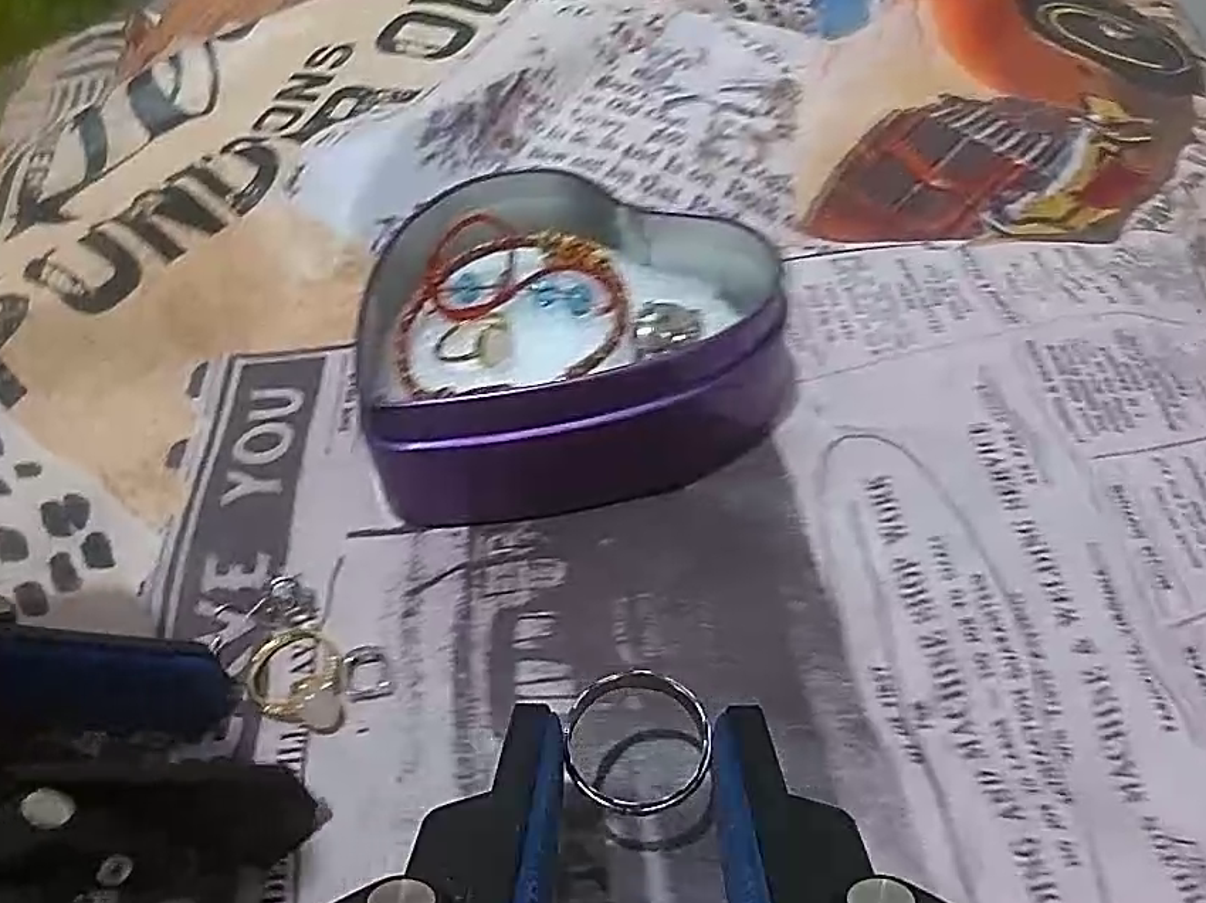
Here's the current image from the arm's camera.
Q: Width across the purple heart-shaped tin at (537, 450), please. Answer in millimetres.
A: 91 millimetres.
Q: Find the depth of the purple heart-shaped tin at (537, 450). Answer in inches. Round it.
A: 7 inches.
